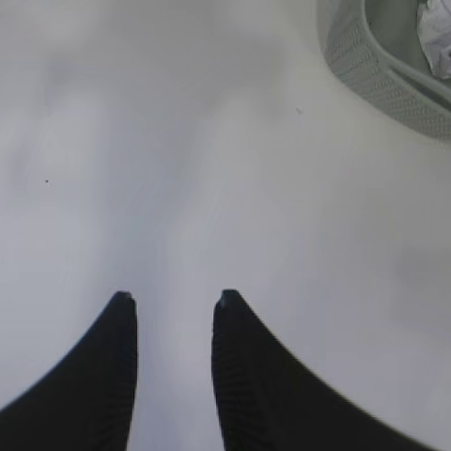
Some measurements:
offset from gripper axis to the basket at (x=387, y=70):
13 centimetres right and 3 centimetres up
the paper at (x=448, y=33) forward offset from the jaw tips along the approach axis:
25 centimetres
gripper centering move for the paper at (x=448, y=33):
20 centimetres right and 5 centimetres up
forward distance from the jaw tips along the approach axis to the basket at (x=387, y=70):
18 centimetres
